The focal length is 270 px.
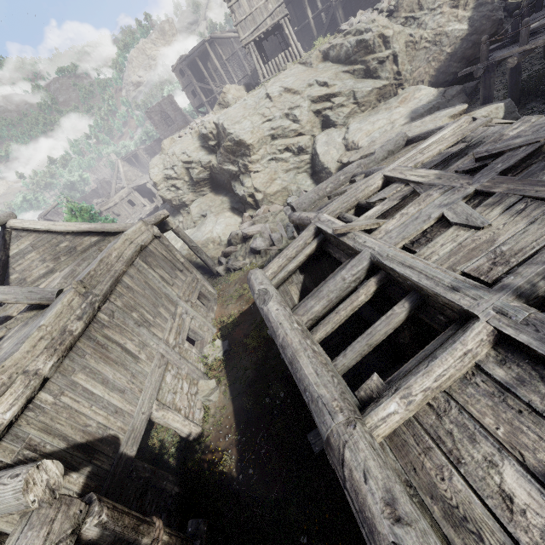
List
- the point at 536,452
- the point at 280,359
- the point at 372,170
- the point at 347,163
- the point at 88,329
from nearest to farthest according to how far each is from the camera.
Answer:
the point at 536,452 < the point at 88,329 < the point at 372,170 < the point at 280,359 < the point at 347,163

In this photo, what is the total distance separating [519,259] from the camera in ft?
11.2

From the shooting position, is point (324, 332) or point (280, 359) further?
point (280, 359)

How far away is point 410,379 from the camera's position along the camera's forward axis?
120 inches

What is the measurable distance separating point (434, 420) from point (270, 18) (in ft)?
84.5

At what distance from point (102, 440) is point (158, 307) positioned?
432cm

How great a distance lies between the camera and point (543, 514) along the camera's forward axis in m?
1.95

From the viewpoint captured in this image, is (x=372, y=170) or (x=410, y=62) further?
(x=410, y=62)

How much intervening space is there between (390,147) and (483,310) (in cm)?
751

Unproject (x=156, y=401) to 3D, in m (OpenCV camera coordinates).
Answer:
(-3.11, 3.45, 7.29)

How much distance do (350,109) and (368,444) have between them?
1686 centimetres

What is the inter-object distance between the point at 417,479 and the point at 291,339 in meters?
2.22

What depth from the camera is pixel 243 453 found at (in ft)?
23.1

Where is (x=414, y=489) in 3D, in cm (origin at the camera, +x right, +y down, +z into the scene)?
(134, 205, 257)

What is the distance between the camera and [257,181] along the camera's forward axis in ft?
51.7

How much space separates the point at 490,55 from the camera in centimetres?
1077

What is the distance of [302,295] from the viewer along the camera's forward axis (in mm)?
7562

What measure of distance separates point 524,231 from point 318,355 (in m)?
3.27

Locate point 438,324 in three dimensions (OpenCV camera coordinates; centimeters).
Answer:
(229, 71, 375)

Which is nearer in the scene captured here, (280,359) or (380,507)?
(380,507)

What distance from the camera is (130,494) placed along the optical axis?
5680 millimetres

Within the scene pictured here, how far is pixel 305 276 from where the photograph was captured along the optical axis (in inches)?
286

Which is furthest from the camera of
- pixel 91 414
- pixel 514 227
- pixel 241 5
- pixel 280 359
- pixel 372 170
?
pixel 241 5
